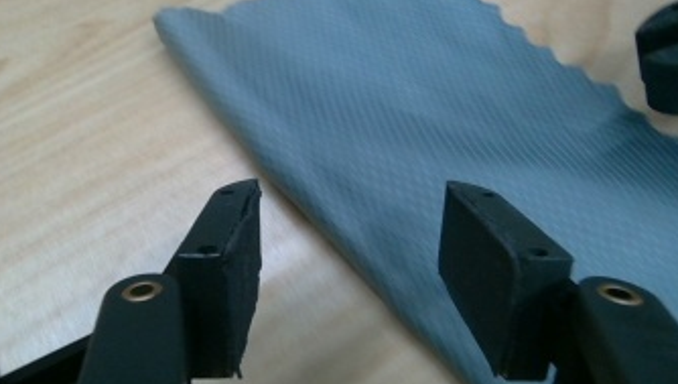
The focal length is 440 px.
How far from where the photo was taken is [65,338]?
0.353 feet

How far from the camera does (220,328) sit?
7.2 centimetres

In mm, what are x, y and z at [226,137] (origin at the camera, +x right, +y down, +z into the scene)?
(-37, -18, 142)

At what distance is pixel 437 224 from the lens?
0.119m

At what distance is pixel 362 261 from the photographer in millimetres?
125

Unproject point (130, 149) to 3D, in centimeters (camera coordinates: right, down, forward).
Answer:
(-6.7, -1.4, 13.6)

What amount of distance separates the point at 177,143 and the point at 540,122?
0.124m

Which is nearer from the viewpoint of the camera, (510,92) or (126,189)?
(126,189)

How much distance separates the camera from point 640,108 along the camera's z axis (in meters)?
0.167

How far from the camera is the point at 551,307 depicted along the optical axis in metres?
0.072

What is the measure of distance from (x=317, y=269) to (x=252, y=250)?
38 mm

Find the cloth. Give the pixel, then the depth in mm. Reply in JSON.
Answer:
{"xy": [445, 100], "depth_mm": 159}

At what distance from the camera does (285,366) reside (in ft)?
0.365

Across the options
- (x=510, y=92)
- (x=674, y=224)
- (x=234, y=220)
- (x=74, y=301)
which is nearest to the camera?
(x=234, y=220)

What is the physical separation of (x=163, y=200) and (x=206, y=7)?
86mm

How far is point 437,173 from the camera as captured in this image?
13.2 cm

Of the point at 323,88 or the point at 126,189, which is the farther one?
the point at 323,88
